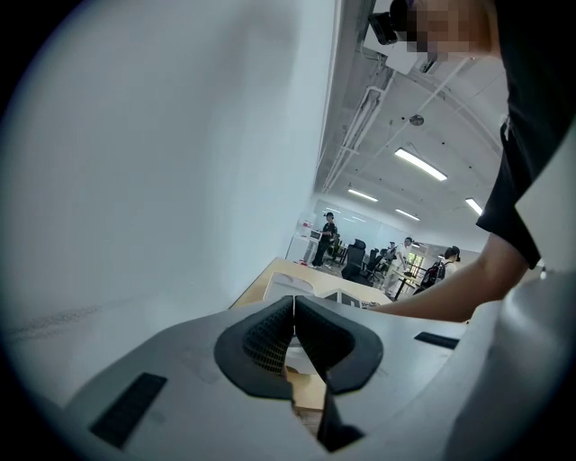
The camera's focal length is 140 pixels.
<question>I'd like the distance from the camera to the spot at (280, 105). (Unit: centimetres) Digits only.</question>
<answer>29.6</answer>
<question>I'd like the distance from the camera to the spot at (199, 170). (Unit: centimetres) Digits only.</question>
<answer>15.8</answer>
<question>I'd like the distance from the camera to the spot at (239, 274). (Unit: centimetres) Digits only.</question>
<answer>42.8</answer>
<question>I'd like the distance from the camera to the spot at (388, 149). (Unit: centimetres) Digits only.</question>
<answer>263.5</answer>
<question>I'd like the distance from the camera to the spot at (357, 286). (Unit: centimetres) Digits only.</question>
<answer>98.3</answer>
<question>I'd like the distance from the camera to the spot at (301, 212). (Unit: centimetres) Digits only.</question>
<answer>224.3</answer>
